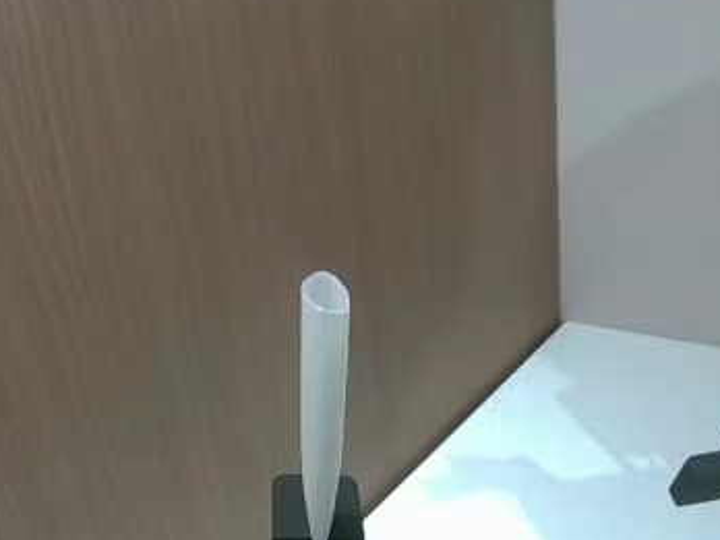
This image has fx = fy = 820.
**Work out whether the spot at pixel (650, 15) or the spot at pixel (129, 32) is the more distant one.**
The spot at pixel (650, 15).

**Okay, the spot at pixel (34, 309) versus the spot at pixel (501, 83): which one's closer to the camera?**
The spot at pixel (34, 309).

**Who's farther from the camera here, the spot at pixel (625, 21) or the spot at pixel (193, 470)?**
The spot at pixel (625, 21).

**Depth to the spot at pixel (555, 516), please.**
Roughly 53.9 cm.

